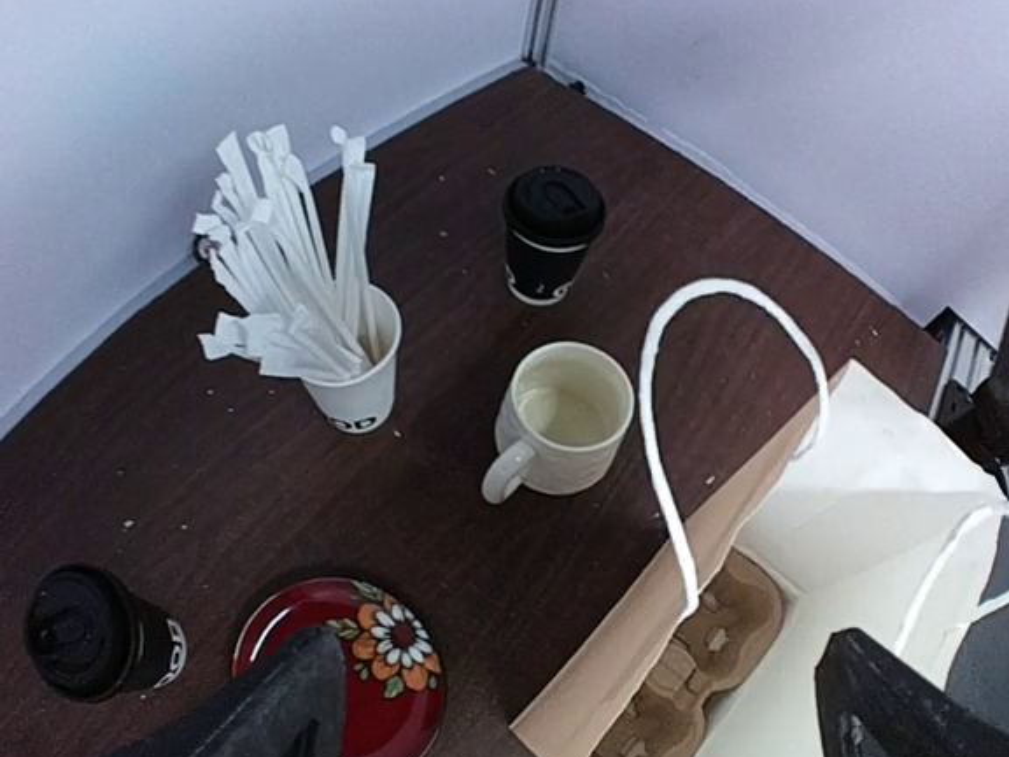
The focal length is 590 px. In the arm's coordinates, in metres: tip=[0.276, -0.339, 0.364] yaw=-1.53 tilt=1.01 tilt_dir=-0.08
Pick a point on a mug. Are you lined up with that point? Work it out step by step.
Mug: at (566, 412)
Spot straight below the gripper: (494, 694)
Gap right in the image ≈ 0.049 m
Gap up in the image ≈ 0.232 m
Image right, in the arm's axes = (cos(yaw), sin(yaw)) = (cos(-1.53), sin(-1.53)) = (0.041, -0.999)
Image up, in the arm's axes = (-sin(yaw), cos(yaw)) = (0.999, 0.041)
Move = gap right · image right + gap up · image up = 0.049 · (0.041, -0.999) + 0.232 · (0.999, 0.041) = (0.234, -0.039) m
Target = tip + move = (0.276, -0.339) + (0.234, -0.039) = (0.510, -0.378) m
Distance to move = √(0.234² + (-0.039)²) = 0.237 m
Lined up (within 0.02 m)? 0.237 ≥ 0.02, so no
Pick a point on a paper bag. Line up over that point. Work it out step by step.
Paper bag: at (850, 523)
Spot straight below the gripper: (494, 694)
Gap right in the image ≈ 0.212 m
Gap up in the image ≈ 0.095 m
Image right, in the arm's axes = (cos(yaw), sin(yaw)) = (cos(-1.53), sin(-1.53)) = (0.041, -0.999)
Image up, in the arm's axes = (-sin(yaw), cos(yaw)) = (0.999, 0.041)
Move = gap right · image right + gap up · image up = 0.212 · (0.041, -0.999) + 0.095 · (0.999, 0.041) = (0.104, -0.208) m
Target = tip + move = (0.276, -0.339) + (0.104, -0.208) = (0.380, -0.547) m
Distance to move = √(0.104² + (-0.208)²) = 0.233 m
Lined up before moving (within 0.02 m)? 0.233 ≥ 0.02, so no
